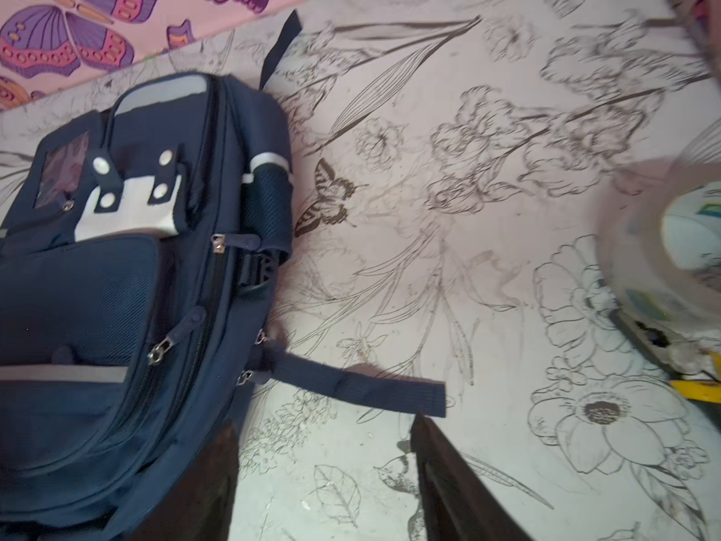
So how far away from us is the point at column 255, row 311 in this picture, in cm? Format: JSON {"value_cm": 23.0}
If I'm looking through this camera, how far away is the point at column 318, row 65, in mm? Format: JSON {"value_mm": 378}
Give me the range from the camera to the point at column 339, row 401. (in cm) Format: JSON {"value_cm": 27.1}
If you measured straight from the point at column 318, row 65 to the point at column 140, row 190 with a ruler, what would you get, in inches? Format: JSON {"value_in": 10.2}
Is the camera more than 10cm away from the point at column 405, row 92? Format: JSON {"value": true}
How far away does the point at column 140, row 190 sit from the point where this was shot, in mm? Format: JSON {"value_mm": 260}
